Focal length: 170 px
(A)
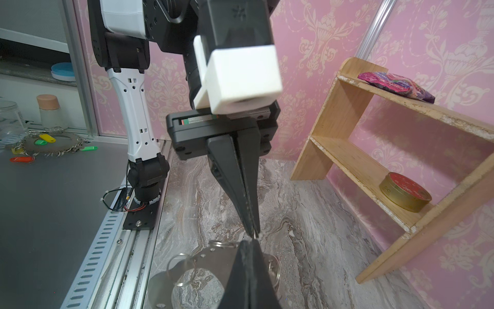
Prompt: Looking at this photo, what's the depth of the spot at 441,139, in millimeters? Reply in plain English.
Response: Seen from the camera, the spot at 441,139 lies at a depth of 497 millimetres.

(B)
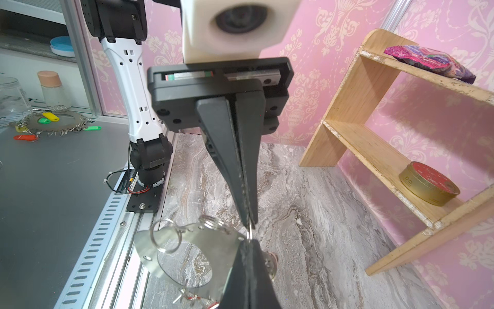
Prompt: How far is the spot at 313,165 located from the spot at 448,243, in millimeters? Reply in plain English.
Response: The actual distance between the spot at 313,165 and the spot at 448,243 is close to 425 millimetres.

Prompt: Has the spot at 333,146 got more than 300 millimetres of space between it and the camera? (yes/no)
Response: yes

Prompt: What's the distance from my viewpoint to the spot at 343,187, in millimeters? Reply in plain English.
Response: The estimated depth of the spot at 343,187 from the camera is 707 millimetres.

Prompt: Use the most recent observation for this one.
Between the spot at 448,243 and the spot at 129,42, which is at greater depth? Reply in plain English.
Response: From the camera's viewpoint, the farther of the spot at 448,243 and the spot at 129,42 is the spot at 448,243.

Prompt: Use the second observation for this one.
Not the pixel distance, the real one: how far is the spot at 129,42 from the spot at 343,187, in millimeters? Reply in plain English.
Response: Measured point to point, the spot at 129,42 and the spot at 343,187 are 799 millimetres apart.

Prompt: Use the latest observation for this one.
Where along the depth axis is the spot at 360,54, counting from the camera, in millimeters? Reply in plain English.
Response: Relative to the camera, the spot at 360,54 sits at a depth of 498 millimetres.

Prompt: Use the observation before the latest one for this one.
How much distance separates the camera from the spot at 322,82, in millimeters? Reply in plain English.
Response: The distance between the lens and the spot at 322,82 is 794 millimetres.

